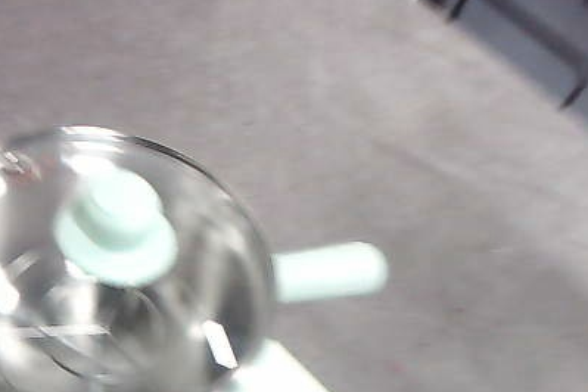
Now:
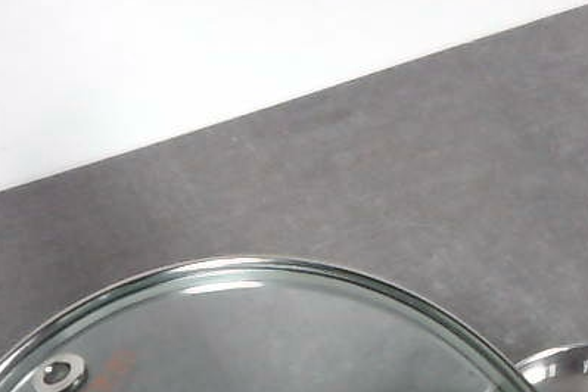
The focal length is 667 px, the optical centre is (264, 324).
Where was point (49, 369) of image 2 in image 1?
moved
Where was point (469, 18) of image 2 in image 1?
out of view
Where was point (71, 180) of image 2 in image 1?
out of view
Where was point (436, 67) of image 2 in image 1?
out of view
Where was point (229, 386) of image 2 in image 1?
out of view
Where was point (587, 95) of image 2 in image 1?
out of view
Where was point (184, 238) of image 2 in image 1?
out of view
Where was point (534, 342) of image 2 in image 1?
hidden
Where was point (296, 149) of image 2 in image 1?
out of view
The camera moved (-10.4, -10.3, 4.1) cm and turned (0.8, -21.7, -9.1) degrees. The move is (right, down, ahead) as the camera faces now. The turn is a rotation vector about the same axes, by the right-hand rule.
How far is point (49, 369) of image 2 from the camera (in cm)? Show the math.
In image 1: it moved, so can't triangulate
Depth ≈ 16.9 cm
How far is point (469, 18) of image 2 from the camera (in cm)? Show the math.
In image 1: out of view, so can't triangulate
Depth ≈ 61.1 cm
